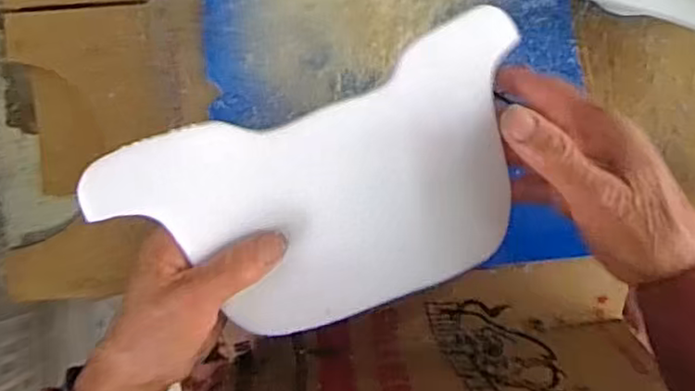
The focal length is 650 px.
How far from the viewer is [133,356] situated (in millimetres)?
344

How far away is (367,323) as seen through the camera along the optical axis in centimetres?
56.4

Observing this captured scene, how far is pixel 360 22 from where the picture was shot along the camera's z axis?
1.743 feet

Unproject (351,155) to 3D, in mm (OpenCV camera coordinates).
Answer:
(2, -22, 362)

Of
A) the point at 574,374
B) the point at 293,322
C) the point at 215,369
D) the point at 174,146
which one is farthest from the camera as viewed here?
the point at 215,369

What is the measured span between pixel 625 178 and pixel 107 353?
0.289 m

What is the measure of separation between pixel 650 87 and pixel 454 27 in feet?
0.787

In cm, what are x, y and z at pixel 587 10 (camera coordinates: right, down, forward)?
(19.2, -14.8, 53.1)

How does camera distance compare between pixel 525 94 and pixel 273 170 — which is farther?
pixel 525 94

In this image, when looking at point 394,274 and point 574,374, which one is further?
point 574,374

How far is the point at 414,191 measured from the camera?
37.6 cm

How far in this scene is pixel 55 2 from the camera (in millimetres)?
542

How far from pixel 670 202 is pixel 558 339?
0.262m

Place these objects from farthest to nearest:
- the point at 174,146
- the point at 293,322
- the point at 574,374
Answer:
the point at 574,374
the point at 293,322
the point at 174,146

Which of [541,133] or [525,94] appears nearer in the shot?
[541,133]

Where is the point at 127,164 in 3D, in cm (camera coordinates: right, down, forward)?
(-11.0, -1.6, 32.3)

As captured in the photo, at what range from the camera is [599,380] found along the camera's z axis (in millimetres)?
507

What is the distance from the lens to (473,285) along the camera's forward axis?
1.842 feet

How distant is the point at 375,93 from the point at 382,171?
0.144 feet

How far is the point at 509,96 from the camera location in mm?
397

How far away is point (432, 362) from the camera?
21.47 inches

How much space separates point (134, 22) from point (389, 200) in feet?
0.982

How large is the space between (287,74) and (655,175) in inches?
11.53
